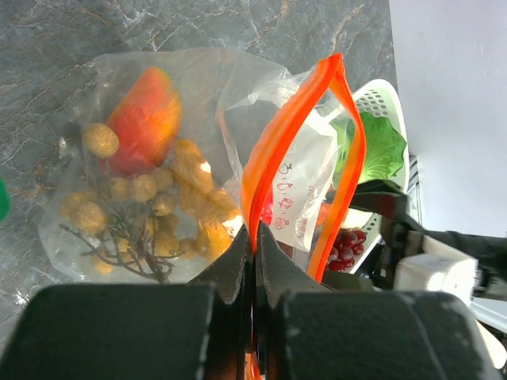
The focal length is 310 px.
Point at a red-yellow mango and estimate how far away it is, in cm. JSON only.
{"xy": [142, 119], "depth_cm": 28.4}
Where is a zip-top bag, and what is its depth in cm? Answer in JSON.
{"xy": [158, 87], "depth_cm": 30.5}
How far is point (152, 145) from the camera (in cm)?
28.3
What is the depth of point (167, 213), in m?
0.27
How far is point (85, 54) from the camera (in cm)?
27.4
